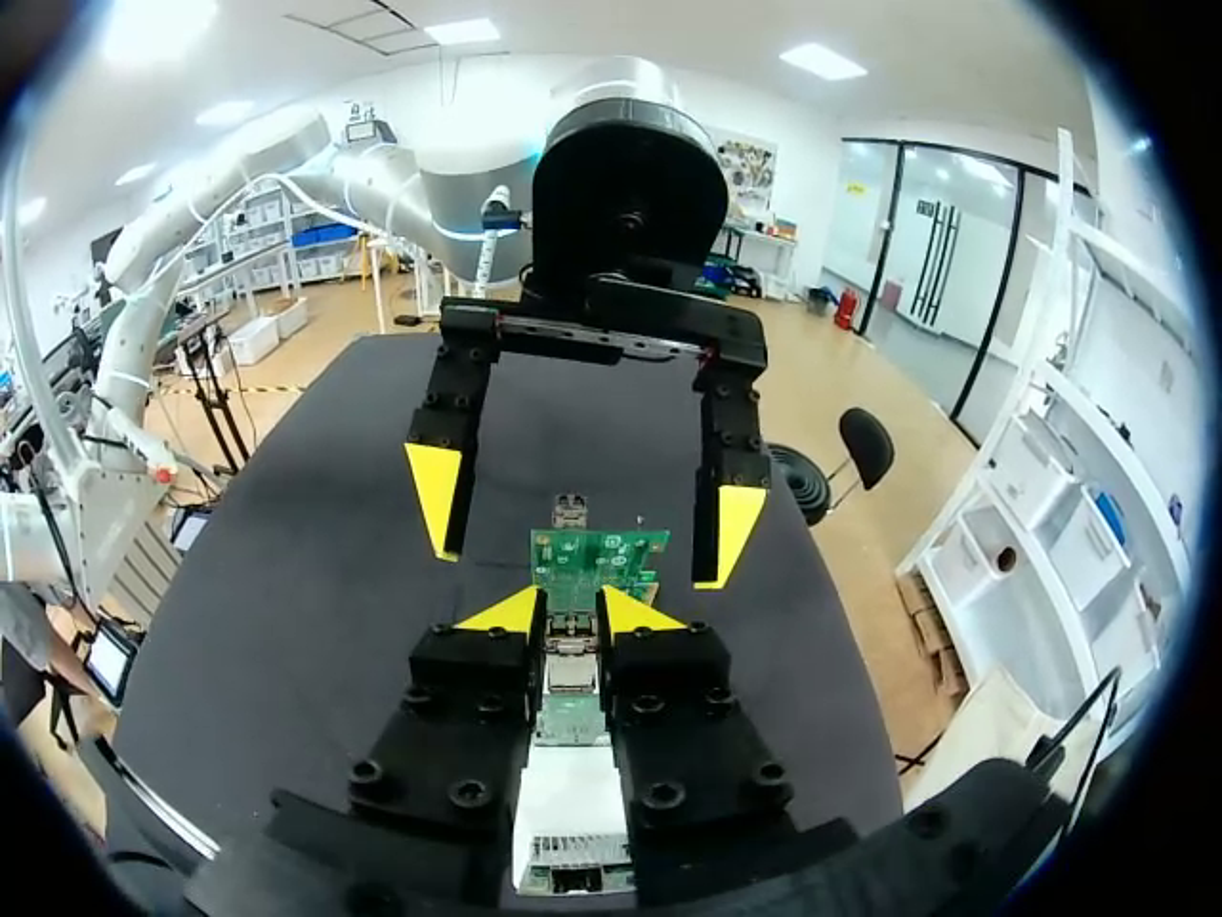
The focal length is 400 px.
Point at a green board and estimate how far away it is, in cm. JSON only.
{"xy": [575, 562], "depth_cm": 19.5}
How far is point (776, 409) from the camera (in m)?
2.005
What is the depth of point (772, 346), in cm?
270.2
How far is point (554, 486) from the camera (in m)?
0.415
